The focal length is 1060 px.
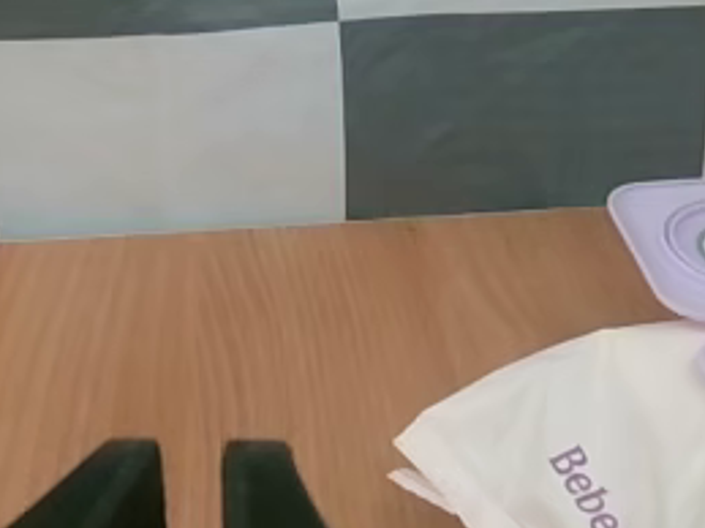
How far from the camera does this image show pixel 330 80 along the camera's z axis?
431 millimetres

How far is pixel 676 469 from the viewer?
0.235m

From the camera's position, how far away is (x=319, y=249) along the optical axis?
0.439 meters

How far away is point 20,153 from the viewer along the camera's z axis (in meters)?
0.436

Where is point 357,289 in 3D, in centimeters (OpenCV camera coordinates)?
(0.2, 1.0, 41.1)

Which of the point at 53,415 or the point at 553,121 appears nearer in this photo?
the point at 53,415

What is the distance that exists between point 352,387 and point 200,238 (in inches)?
4.74

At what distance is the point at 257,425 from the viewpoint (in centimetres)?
34.5

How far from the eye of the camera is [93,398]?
35.8 centimetres

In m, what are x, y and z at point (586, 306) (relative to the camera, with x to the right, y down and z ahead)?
(0.087, 0.015, 0.400)

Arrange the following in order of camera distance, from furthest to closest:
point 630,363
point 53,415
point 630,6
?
point 630,6
point 53,415
point 630,363

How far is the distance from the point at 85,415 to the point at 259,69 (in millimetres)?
157

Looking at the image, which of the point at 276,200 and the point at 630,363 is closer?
the point at 630,363

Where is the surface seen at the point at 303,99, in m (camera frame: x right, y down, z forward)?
(-0.020, -0.068, 0.433)

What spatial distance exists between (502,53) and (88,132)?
0.570 ft

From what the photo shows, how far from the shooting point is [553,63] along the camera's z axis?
43.9 centimetres

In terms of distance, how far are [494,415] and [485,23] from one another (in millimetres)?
204

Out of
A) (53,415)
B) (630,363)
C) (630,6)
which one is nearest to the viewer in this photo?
(630,363)

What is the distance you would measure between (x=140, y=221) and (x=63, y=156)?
4.3 cm

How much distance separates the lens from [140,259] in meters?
0.432

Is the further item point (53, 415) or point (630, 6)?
point (630, 6)

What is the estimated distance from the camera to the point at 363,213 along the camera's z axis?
45.8 cm

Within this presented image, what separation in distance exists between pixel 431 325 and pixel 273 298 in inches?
2.43
